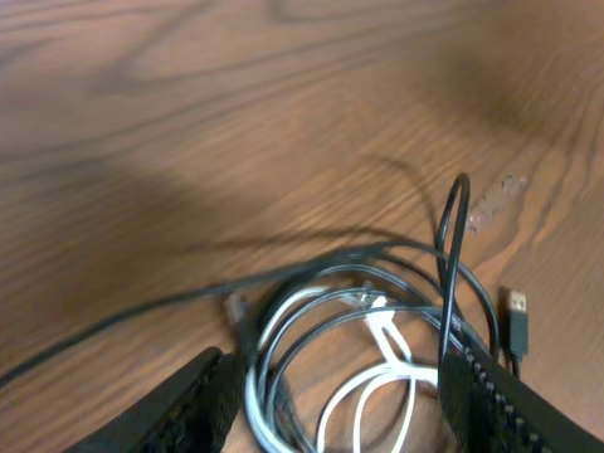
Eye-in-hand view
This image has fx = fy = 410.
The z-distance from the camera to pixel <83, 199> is 23.1 cm.
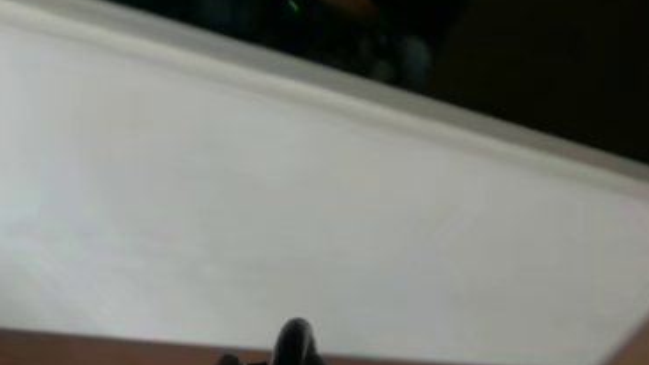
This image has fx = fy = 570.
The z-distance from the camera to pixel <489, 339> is 90.1 cm.
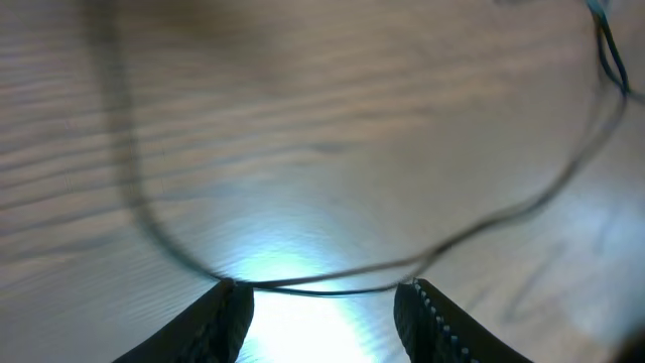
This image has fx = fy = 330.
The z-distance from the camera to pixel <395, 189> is 27.1 cm.
